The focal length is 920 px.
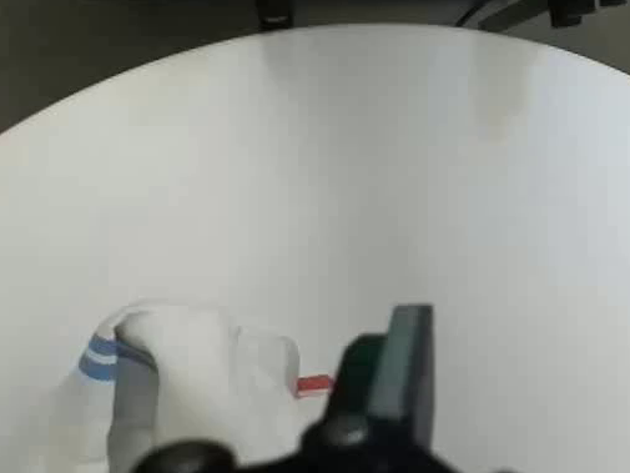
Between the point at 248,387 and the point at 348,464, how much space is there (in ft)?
1.55

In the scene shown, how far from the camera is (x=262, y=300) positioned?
673 mm

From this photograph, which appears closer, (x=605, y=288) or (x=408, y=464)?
(x=408, y=464)

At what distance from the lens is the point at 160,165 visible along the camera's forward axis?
657mm

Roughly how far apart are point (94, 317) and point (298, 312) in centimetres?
13.5

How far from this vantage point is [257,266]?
0.67 m

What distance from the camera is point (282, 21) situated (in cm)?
63.1

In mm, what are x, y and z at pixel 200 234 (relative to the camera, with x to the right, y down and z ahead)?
(-76, -2, 664)

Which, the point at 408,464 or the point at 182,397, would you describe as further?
the point at 182,397

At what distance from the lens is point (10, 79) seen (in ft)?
4.79

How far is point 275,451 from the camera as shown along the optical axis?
22.59 inches

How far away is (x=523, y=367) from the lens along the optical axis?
0.69 meters

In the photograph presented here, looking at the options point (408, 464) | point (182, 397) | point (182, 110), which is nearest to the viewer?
point (408, 464)

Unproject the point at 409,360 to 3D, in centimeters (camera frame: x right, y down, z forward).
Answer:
(1.4, 1.8, 13.5)

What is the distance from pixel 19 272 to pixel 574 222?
0.39 metres

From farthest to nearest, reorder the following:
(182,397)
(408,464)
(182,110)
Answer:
(182,110) → (182,397) → (408,464)

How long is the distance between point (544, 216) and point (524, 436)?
6.88 inches

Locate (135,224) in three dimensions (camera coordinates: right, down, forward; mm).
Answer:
(-117, -8, 661)

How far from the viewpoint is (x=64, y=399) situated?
572mm

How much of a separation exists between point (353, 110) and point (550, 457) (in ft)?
1.02

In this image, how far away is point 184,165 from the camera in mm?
657

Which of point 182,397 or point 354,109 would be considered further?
point 354,109

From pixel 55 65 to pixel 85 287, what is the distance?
87.1 centimetres
